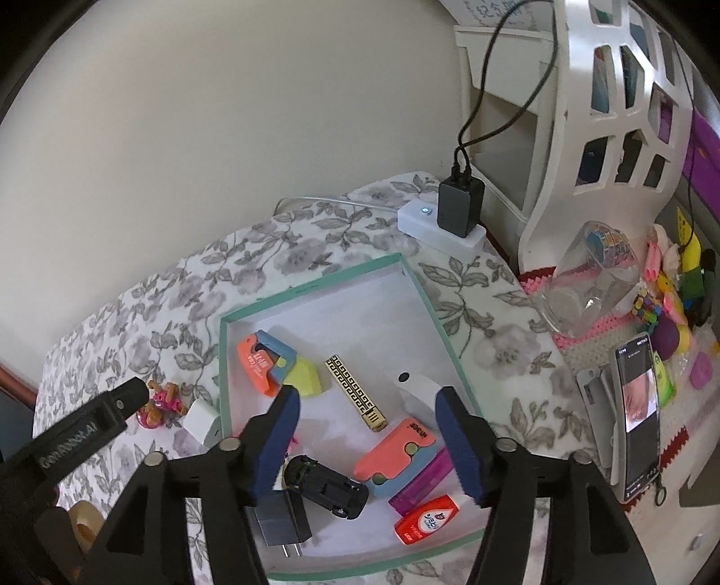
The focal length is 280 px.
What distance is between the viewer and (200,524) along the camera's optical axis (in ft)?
0.672

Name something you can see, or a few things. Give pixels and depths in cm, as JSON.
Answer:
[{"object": "tray", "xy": [313, 286], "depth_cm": 31.6}]

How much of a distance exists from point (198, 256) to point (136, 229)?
0.166 m

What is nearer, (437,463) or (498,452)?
(498,452)

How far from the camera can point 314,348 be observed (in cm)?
29.7

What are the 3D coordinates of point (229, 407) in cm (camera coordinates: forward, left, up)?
(25.8, 14.3, -9.5)

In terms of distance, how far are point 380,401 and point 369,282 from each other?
0.143m

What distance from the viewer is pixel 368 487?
19.7cm

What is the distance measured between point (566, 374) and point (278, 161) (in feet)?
1.685

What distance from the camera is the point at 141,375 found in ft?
1.057

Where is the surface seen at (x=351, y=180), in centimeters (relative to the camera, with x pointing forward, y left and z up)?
(46.5, 2.5, 25.1)

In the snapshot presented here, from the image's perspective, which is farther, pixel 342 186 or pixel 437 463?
pixel 342 186

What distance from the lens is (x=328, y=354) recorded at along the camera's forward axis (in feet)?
0.954

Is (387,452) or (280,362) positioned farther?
(280,362)

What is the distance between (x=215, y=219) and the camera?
44.3cm

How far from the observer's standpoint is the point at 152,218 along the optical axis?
1.280 feet

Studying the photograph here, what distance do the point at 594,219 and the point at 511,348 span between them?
23.4 cm

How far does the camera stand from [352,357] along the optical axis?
11.20 inches
